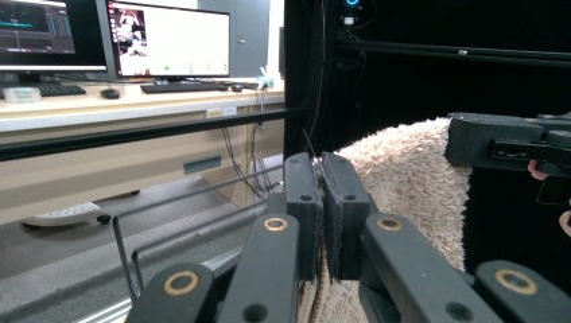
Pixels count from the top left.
- How far does the camera sit from the spot at <162, 221>, in inches? Round it.
- 66 inches
- Find the distance between the towel at <411, 175> and the camera. (Unit: inches) Round it.
- 7 inches
- Please tell me the depth of the spot at <261, 30> as seen from the camera. (Unit: inches) Round it.
- 198 inches
- Distance of the spot at <96, 27> from camera < 130 inches? (yes/no)
- Yes
- Depth check: which is nearer the camera, the spot at <449, 65> or the spot at <543, 102>?
- The spot at <543, 102>
- Find the depth of the spot at <461, 61>. (Unit: inches) Round it.
- 42 inches
